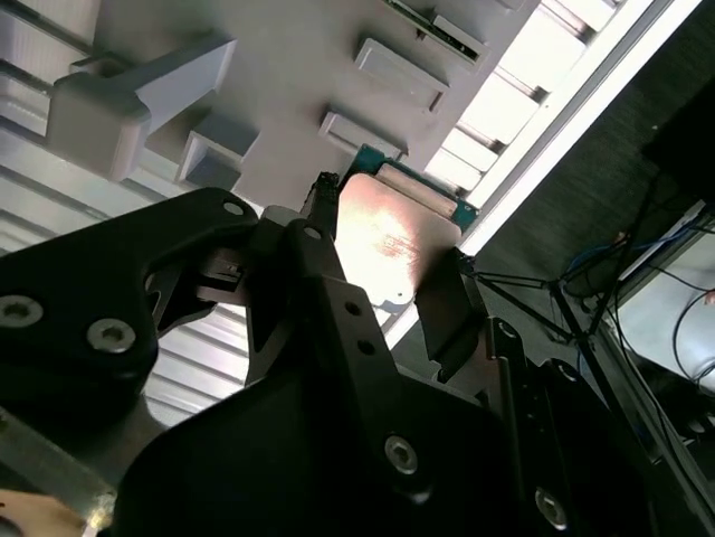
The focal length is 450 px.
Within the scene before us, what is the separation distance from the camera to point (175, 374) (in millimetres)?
445

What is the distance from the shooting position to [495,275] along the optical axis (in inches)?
48.78

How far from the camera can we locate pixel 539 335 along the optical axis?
1.503 m

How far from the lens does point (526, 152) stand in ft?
0.984

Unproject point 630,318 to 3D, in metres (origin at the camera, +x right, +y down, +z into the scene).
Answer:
(0.798, 0.150, 1.274)

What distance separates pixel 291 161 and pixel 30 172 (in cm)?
19.8

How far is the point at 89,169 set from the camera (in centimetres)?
16.2

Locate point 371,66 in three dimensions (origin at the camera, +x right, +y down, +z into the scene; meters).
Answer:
(0.009, -0.115, 0.254)

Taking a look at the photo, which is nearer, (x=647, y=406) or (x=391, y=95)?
(x=391, y=95)

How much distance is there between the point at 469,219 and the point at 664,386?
181.9cm

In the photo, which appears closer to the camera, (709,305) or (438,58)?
(438,58)

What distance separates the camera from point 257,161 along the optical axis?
1.001 feet

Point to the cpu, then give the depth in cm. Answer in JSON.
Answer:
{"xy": [392, 235], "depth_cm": 14.5}

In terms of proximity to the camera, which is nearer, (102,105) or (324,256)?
(324,256)

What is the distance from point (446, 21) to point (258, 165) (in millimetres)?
149

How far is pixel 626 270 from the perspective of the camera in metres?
1.071

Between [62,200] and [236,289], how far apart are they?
30.9 centimetres

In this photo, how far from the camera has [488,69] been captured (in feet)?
0.866
